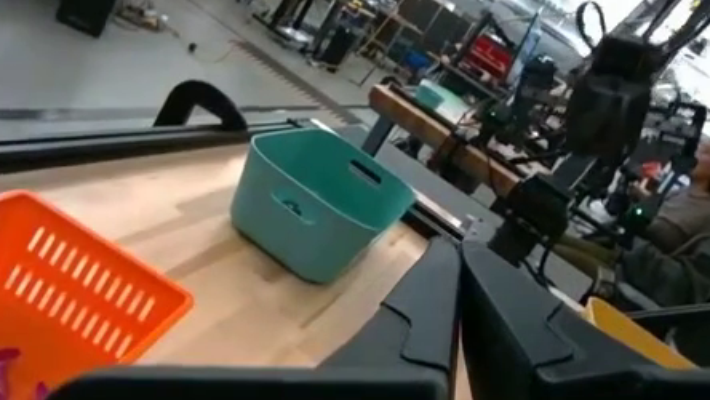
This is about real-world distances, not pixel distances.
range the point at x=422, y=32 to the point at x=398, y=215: 5.03 metres
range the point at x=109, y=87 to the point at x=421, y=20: 3.35 metres
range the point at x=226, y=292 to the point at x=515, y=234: 0.44 metres
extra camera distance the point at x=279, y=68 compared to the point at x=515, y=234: 4.40 metres
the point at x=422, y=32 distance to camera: 5.26 metres
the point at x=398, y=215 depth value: 0.60 metres
